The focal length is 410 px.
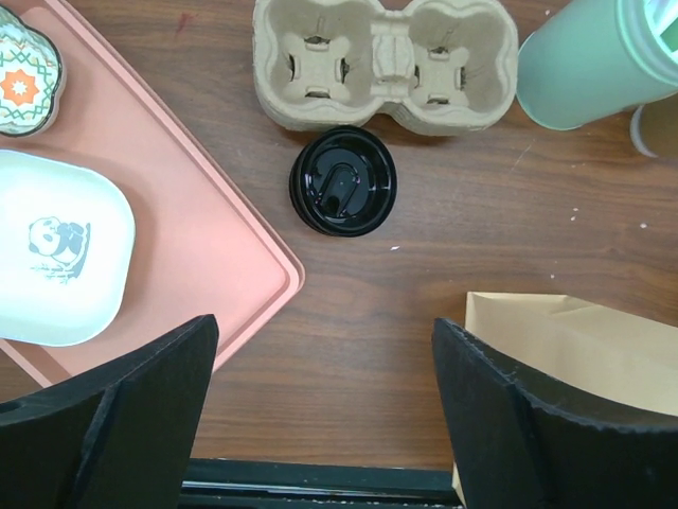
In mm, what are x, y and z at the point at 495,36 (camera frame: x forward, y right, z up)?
(344, 126, 186)

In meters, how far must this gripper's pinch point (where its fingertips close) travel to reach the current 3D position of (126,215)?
0.253

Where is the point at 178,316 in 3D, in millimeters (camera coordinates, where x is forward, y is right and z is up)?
(373, -152, -53)

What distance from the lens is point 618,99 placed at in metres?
0.329

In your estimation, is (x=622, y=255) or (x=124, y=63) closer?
(x=124, y=63)

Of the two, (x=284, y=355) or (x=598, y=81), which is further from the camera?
(x=284, y=355)

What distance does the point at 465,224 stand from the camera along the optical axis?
0.418 meters

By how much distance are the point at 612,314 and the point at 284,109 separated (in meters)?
0.311

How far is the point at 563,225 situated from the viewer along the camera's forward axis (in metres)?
0.431

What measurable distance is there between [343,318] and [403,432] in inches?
5.35

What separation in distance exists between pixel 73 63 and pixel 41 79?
40 mm

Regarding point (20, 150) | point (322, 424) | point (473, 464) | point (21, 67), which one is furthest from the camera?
point (322, 424)

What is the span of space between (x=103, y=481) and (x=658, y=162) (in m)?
0.546

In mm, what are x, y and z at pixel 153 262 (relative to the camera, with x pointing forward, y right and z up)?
(366, -172, -4)

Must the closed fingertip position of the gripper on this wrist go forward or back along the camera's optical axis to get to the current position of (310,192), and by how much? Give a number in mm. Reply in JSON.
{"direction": "forward", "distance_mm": 191}

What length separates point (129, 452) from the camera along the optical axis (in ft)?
0.292

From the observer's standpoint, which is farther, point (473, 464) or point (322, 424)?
point (322, 424)

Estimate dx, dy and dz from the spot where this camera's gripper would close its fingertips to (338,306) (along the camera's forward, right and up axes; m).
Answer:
(0.260, 0.001, -0.024)

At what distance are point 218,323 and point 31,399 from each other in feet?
1.004

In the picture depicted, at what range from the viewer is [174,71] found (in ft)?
1.223

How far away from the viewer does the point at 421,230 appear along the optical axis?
0.412m

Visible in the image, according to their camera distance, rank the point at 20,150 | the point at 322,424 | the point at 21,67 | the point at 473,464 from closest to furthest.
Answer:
the point at 473,464, the point at 21,67, the point at 20,150, the point at 322,424

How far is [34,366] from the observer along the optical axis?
1.128 feet

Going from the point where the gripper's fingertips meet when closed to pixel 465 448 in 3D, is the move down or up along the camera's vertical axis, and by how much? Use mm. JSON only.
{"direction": "down", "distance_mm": 27}

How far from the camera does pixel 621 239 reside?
0.441m

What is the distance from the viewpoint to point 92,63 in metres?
0.345

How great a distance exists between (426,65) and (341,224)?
0.550 feet
